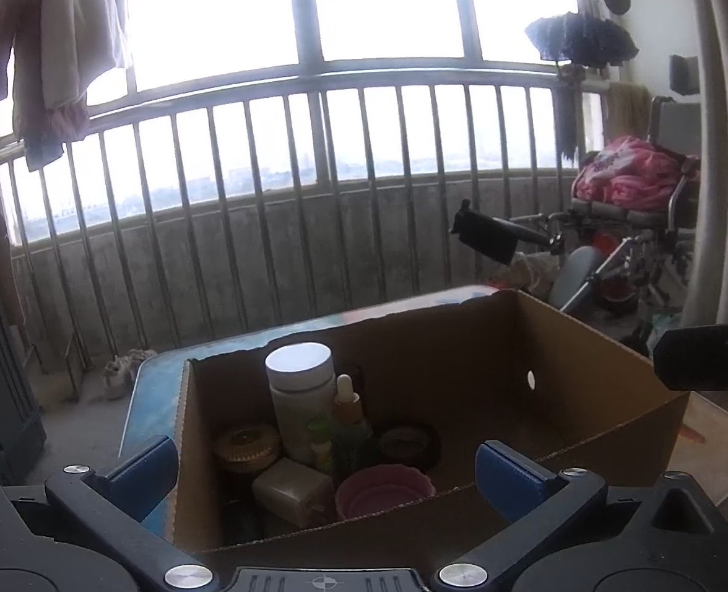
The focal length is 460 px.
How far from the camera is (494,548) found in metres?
0.066

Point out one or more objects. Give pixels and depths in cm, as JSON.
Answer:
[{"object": "white jar", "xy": [299, 390], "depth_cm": 32.3}, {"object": "green bottle", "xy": [321, 442], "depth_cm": 32.6}, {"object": "pink bowl", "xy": [383, 492], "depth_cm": 31.7}, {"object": "pale block", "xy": [291, 489], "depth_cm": 30.8}, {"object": "small dropper bottle", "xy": [346, 405], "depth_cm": 32.5}]

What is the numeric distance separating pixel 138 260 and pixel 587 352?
65.90 inches

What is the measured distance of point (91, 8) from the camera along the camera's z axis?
0.911 metres

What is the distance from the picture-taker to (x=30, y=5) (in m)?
0.791

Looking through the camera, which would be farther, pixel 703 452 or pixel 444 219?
pixel 444 219

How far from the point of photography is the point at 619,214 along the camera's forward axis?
1.164 meters

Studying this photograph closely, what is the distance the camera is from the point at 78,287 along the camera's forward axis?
1597 mm

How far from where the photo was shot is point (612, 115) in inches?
64.98

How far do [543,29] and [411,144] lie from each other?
662 millimetres

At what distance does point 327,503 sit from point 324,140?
1.484m

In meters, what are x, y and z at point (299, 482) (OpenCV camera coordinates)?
(-0.045, 0.135, 0.315)

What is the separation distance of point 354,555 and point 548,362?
251 millimetres

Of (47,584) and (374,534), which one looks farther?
(374,534)

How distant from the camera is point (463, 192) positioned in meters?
1.734

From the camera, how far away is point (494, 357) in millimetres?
407

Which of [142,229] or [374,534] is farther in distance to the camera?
[142,229]

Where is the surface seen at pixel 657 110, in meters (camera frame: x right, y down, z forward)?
(1.077, -0.691, 1.347)
